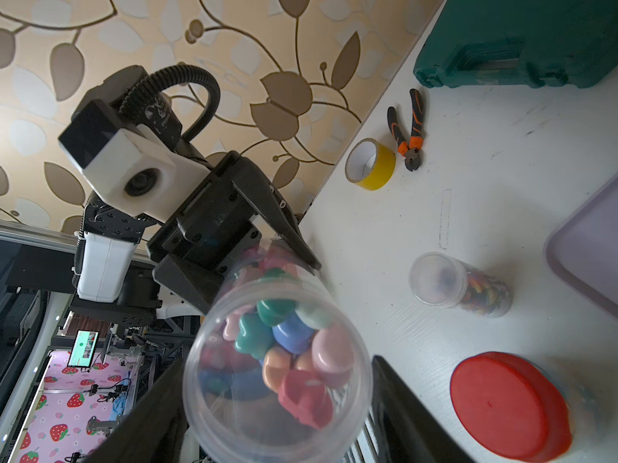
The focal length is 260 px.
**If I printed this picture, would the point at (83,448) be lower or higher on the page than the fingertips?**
Lower

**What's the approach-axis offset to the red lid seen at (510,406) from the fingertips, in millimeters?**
58 millimeters

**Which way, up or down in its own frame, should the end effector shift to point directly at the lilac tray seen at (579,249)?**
Down

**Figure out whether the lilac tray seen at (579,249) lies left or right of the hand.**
Right

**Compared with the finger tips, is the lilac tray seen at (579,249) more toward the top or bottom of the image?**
Top

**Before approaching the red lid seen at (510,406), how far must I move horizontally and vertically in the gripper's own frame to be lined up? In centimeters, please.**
Right: 17.9 centimeters and down: 11.5 centimeters

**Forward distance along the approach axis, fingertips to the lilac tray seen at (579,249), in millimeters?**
171 millimeters

